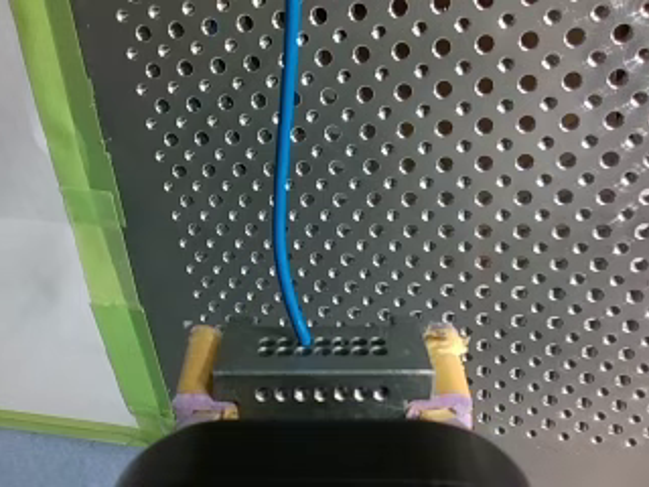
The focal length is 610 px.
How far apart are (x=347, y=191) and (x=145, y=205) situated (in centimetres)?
13.5

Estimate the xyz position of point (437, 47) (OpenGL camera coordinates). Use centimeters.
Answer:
(5.5, 9.6, -30.4)

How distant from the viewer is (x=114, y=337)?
455 millimetres

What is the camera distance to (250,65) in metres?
0.331

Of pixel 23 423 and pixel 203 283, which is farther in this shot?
pixel 23 423

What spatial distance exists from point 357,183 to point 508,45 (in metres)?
0.107

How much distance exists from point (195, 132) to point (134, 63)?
4.9cm

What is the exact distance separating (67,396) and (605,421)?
40.7cm

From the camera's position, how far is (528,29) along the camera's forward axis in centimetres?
28.8

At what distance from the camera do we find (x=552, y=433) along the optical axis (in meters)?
0.397

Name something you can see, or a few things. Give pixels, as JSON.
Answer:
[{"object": "blue cable", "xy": [280, 183]}, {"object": "dark perforated connector", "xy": [321, 370]}]

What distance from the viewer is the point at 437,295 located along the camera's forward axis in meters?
0.370

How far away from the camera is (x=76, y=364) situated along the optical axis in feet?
1.580

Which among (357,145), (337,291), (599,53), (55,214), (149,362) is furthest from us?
(149,362)

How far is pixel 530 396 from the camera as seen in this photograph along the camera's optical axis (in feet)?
1.274

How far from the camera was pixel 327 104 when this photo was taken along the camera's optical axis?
328 mm

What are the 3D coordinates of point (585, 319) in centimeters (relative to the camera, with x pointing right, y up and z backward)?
(15.0, -4.4, -35.3)

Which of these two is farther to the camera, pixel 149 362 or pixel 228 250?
pixel 149 362
